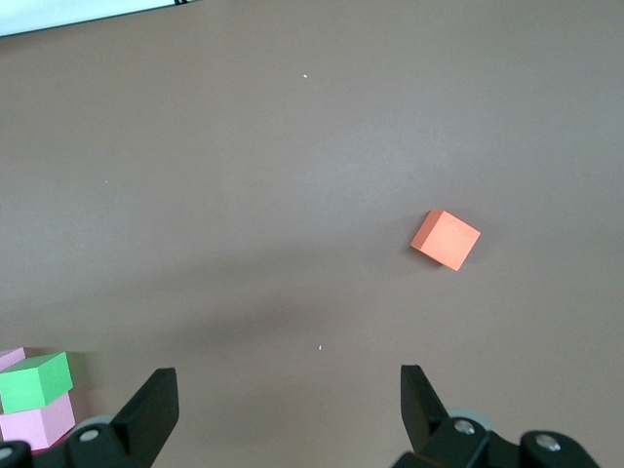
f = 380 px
**i need the depth for the point at (106,407)
Measure in cm. Tell me briefly.**
59 cm from the camera.

**What distance is the point at (399,315) from the camera at? Measure in cm. Answer in a sentence.**
Its depth is about 57 cm.

**Check whether the distance from the camera to the point at (108,366) exceeds 100 cm.**
No.

